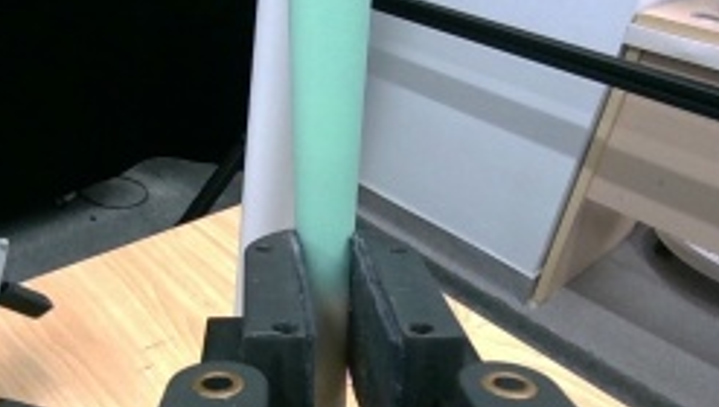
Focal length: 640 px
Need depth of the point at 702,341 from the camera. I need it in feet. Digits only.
5.6
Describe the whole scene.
A black two-fingered gripper is closed around an upright mint-green cylinder above a light wood-grain tabletop, with a whitish upright shape just behind it. In the background are a pale panel, a black bar crossing the upper right, light wooden furniture and a grey floor. The upper left is mostly a large black area.
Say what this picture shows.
A black gripper holds an upright mint-green cylinder over a light wooden table in an indoor room.
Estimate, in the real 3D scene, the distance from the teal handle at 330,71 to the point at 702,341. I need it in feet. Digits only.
6.1
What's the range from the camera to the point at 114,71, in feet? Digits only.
5.7
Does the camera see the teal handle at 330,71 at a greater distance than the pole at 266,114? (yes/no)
No
